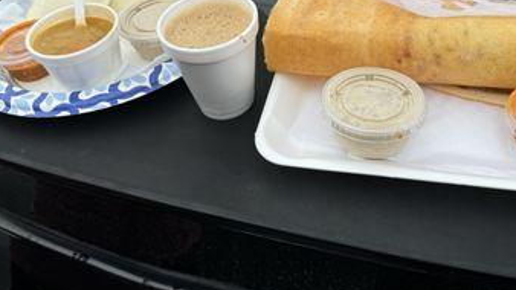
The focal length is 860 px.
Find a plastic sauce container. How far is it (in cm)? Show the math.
Pixel: (373, 110)
Edge pixels: (322, 98), (422, 121)
Size in the image = √((422 − 322)² + (121 − 98)²) = 103 px
Actual size ≈ 7.4 cm
Depth = focal length × actual size / size in the image = 860 × 7.4 / 103 = 61.8 cm
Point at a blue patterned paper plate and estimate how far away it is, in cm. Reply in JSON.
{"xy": [55, 101], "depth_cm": 68.4}
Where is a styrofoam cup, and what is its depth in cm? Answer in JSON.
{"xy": [219, 61], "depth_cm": 63.7}
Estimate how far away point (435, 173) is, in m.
0.611
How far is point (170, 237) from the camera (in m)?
0.626
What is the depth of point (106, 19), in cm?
73.5
